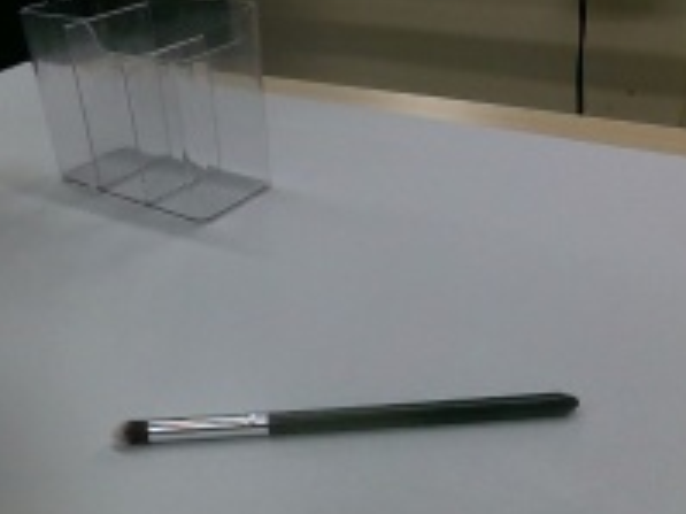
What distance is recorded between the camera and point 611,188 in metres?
0.404

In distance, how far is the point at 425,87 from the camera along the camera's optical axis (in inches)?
66.22

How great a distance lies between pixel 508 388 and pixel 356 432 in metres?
0.057

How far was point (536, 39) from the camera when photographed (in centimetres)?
153.0

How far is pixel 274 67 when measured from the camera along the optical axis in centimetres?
183.9

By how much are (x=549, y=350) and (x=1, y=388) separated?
206 millimetres

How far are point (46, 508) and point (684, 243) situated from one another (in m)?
0.288

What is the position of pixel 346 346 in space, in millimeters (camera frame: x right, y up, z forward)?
(1, -35, 289)

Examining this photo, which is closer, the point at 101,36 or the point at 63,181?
the point at 101,36

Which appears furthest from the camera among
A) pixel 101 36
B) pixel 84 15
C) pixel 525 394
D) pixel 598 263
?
pixel 84 15

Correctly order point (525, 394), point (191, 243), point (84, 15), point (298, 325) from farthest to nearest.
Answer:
point (84, 15)
point (191, 243)
point (298, 325)
point (525, 394)

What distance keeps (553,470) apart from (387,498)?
0.169 feet

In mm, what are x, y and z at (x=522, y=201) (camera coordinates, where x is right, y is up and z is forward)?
(90, 27, 392)

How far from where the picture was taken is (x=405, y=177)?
1.393 ft

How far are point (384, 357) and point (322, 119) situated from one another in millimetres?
271

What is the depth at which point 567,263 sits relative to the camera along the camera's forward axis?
0.338 meters

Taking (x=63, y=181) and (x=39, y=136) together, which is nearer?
(x=63, y=181)

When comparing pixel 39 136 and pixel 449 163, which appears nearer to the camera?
pixel 449 163

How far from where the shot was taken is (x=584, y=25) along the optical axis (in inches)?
57.79

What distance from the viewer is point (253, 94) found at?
38.9 cm

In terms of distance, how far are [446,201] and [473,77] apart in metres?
1.289

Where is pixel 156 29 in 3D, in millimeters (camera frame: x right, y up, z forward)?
(-104, 127, 417)

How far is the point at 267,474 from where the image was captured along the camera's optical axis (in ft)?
0.756
